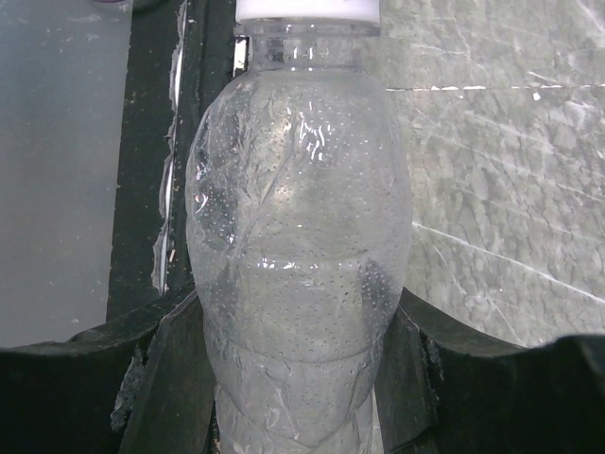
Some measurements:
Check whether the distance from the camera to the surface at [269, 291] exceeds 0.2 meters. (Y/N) N.
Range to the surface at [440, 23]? Its depth is about 0.330 meters.
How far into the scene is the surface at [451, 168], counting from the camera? The depth is 0.313 meters.
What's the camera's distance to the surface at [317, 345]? Its depth is about 0.077 meters.
